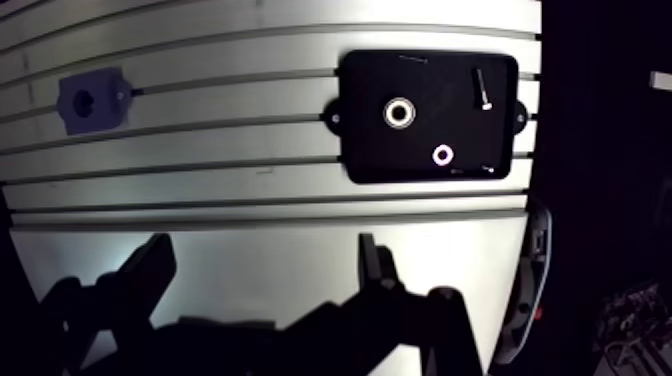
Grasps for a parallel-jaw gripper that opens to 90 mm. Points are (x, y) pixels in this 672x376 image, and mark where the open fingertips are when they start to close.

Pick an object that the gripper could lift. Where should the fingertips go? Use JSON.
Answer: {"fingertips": [[434, 42], [434, 71]]}

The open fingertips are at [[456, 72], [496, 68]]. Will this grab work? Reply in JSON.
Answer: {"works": true}

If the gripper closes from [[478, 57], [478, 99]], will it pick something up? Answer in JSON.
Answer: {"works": false, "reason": "finger_hits_object"}

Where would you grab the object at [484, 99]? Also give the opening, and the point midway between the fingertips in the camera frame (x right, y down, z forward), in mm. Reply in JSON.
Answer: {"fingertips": [[468, 87], [493, 84]], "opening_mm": 33, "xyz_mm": [171, -128, 402]}

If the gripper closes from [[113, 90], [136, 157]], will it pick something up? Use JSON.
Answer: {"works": false, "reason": "finger_hits_object"}

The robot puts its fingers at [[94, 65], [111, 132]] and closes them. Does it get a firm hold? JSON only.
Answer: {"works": true}

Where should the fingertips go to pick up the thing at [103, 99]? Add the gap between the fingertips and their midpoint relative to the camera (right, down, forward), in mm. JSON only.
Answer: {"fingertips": [[87, 66], [97, 135]], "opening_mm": 90, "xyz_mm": [-302, -122, 402]}

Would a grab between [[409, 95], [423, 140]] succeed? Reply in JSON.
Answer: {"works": false, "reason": "slips"}

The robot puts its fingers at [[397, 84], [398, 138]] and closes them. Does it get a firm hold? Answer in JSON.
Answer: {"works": true}

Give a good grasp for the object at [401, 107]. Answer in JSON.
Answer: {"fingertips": [[378, 128], [415, 95]]}

